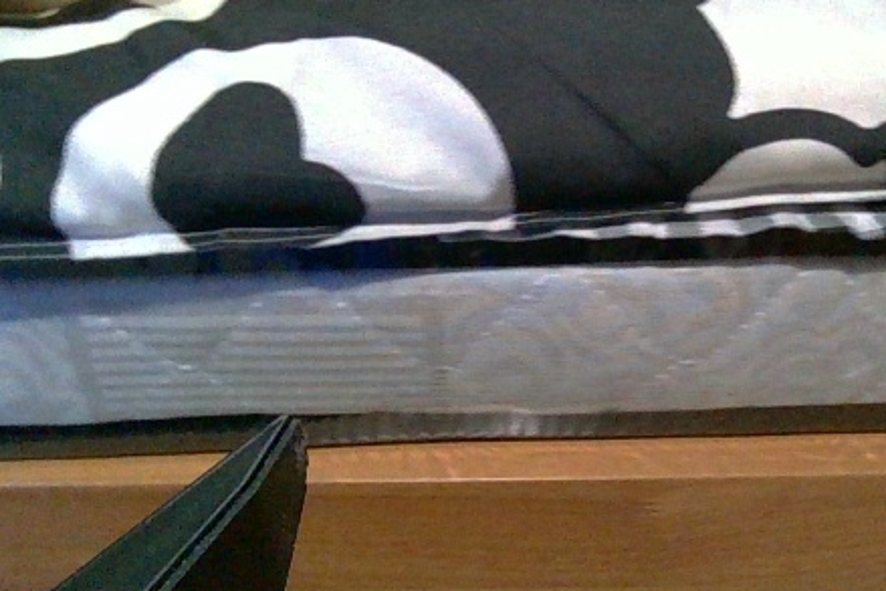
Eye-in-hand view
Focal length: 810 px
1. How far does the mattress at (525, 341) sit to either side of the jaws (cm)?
left: 1.9
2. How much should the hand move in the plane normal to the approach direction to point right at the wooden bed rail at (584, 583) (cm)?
left: 0.1; down: 15.6
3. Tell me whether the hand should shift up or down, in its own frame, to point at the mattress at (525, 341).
down
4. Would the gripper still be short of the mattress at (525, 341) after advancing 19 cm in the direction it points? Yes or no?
no
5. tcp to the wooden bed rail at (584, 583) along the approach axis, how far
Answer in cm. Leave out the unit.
10.2
